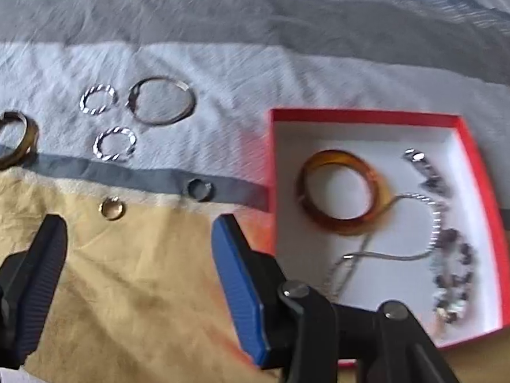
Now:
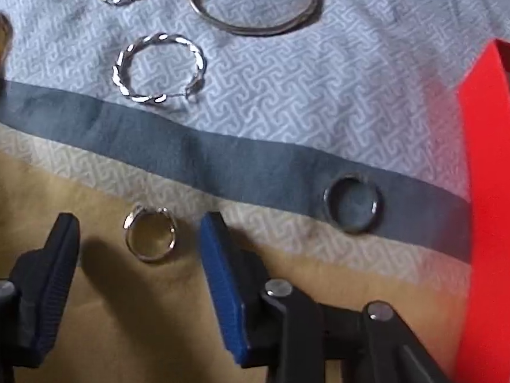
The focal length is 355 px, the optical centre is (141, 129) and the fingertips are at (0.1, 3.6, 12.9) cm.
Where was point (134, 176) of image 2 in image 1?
[104, 188]
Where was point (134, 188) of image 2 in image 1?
[104, 193]
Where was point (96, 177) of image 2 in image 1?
[87, 190]
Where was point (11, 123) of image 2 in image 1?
[43, 173]
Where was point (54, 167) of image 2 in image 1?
[68, 189]
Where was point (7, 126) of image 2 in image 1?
[41, 174]
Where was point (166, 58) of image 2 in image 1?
[117, 139]
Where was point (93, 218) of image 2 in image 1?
[86, 206]
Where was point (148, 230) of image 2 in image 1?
[110, 207]
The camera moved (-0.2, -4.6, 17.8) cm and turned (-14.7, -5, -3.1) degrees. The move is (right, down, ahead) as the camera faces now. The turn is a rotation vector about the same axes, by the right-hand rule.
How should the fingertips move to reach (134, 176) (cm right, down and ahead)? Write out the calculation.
Match in image 1: (104, 188)
Lens distortion: small
With the camera's turn undone = (104, 188) rotated by (14.7, 5, 3.1) degrees = (135, 95)
Disparity in y = 95 − 176 = -81 px
Pixels from centre = 95 − 129 = -34 px
Depth = (focal length × move down − pixels from centre × move ahead) / disparity = (355 × (-4.6) − (-34) × 17.8) / (-81) = (-1633 − (-605.2)) / (-81) = -1027.8 / (-81) = 12.7 cm
Right of the camera = (x − centre x) × depth / focal length = (134 − 141) × 12.7 / 355 = -0.3 cm
Down from the camera = (y − centre y) × depth / focal length = (176 − 129) × 12.7 / 355 = 1.7 cm
From the fingertips = (right, down, depth) − fingertips = (-0.3, 1.7, 12.7) − (0.1, 3.6, 12.9) = (-0.4, -1.9, -0.2) cm
Would the fingertips close on that exact spot? no
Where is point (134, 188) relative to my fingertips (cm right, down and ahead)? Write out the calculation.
Match in image 1: (104, 193)
Lens distortion: small
With the camera's turn undone = (104, 193) rotated by (14.7, 5, 3.1) degrees = (135, 100)
Disparity in y = 100 − 188 = -88 px
Pixels from centre = 100 − 129 = -29 px
Depth = (focal length × move down − pixels from centre × move ahead) / disparity = (355 × (-4.6) − (-29) × 17.8) / (-88) = (-1633 − (-516.2)) / (-88) = -1116.8 / (-88) = 12.7 cm
Right of the camera = (x − centre x) × depth / focal length = (134 − 141) × 12.7 / 355 = -0.3 cm
Down from the camera = (y − centre y) × depth / focal length = (188 − 129) × 12.7 / 355 = 2.1 cm
From the fingertips = (right, down, depth) − fingertips = (-0.3, 2.1, 12.7) − (0.1, 3.6, 12.9) = (-0.4, -1.5, -0.2) cm
Would the fingertips close on that exact spot? maybe
